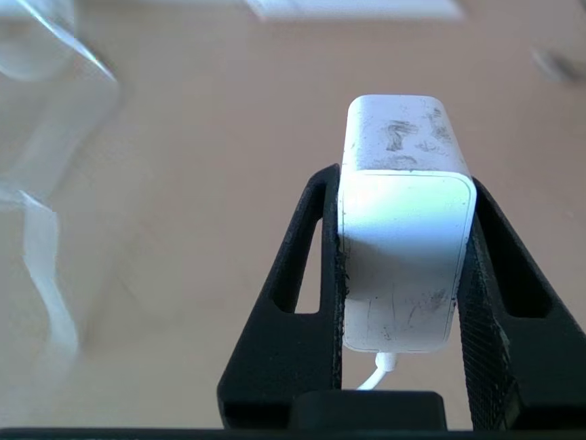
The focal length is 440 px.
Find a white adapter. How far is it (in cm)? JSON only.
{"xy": [405, 189], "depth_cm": 9.5}
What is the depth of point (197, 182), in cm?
27.4
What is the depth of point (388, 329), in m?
0.117
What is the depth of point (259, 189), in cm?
28.7
